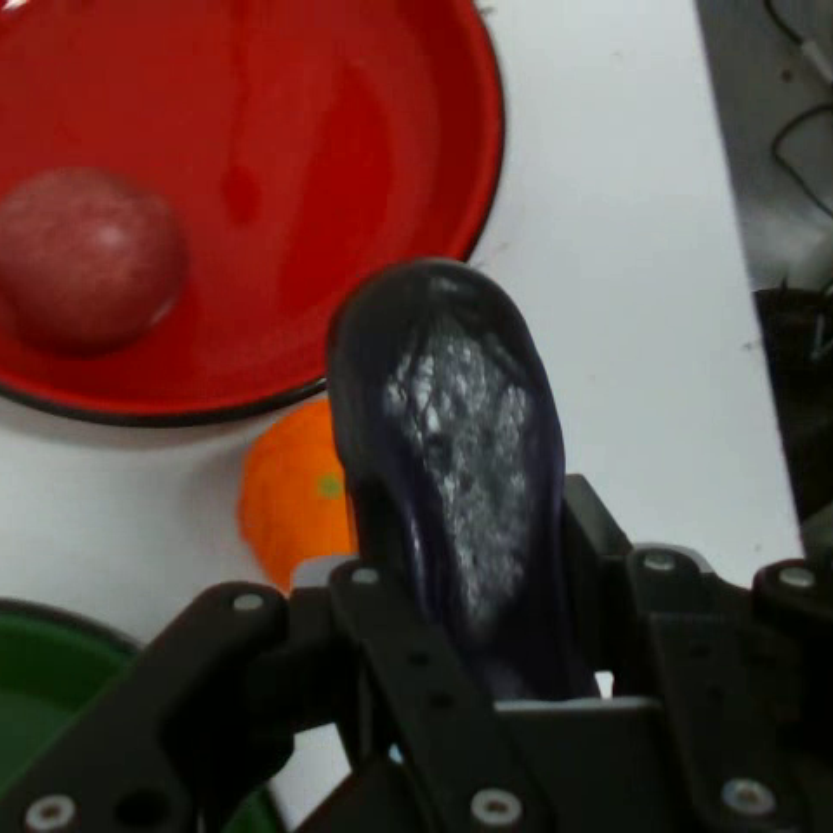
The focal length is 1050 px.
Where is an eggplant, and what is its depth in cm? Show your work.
Position in the image: (462, 469)
Opposite edges: (350, 497), (565, 470)
Apparent size = sqrt((565 - 350)^2 + (497 - 470)^2) = 217 px
True size: about 3.7 cm
Depth = focal length * true size / apparent size = 1050 * 3.7 / 217 = 17.9 cm
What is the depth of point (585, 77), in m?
0.43
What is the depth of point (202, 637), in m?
0.14
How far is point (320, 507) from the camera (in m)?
0.31
